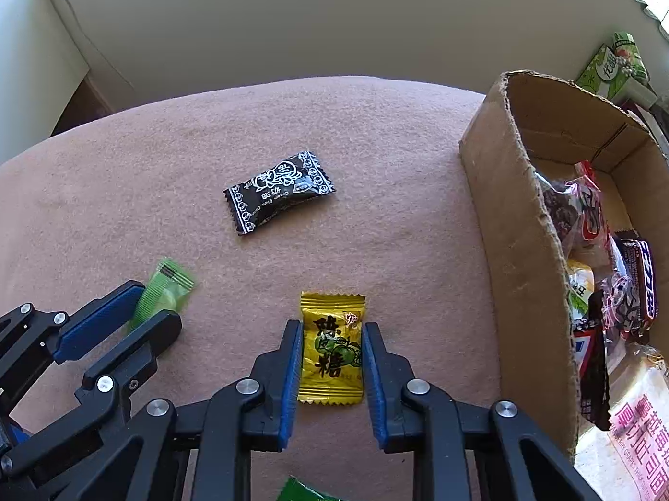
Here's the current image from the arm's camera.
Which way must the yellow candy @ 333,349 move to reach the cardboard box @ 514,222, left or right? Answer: right
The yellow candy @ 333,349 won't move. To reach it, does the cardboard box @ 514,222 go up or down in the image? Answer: down
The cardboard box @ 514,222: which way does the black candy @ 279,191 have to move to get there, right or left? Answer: right
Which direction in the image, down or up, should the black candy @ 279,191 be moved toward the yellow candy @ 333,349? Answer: down
